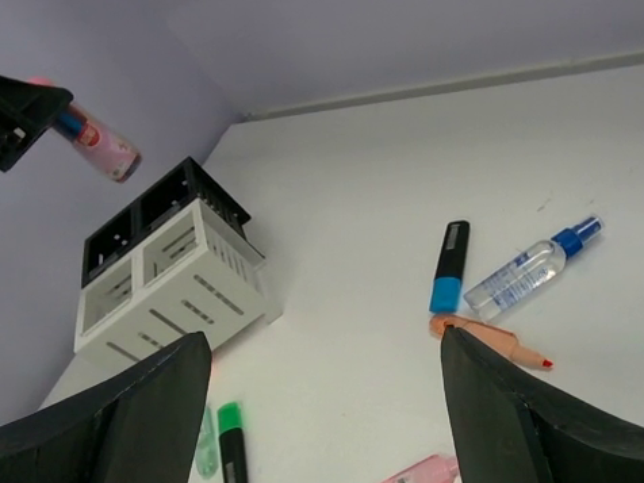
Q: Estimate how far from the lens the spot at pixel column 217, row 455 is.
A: Roughly 53.8 cm.
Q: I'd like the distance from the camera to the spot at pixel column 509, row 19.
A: Roughly 62.6 cm.
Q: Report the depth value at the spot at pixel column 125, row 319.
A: Roughly 56.1 cm.
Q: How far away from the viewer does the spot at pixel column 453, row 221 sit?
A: Roughly 55.5 cm.
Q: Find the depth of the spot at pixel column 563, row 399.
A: Roughly 9.0 cm.
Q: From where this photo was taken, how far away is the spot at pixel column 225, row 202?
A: Roughly 72.4 cm.
